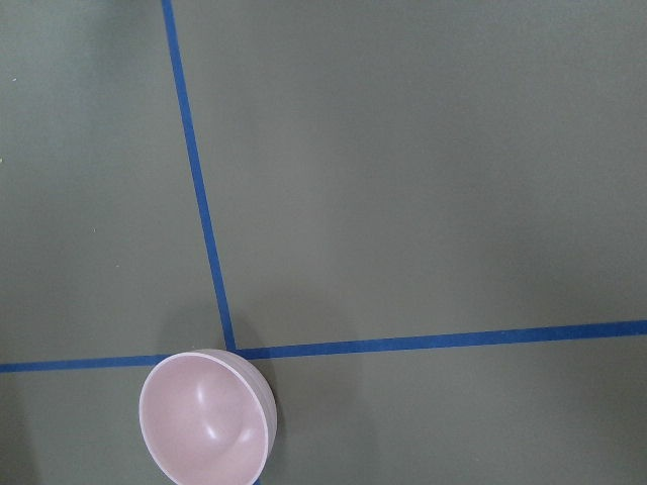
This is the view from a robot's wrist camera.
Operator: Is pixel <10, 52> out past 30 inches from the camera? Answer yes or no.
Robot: No.
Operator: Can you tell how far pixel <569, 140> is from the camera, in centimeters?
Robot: About 31.1 centimeters.
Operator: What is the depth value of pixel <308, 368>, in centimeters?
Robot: About 39.4 centimeters.
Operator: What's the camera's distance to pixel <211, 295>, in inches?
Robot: About 16.6 inches.
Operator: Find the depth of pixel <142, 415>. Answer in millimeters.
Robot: About 392 millimeters.
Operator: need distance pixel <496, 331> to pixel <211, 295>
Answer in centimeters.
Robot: About 24.2 centimeters.
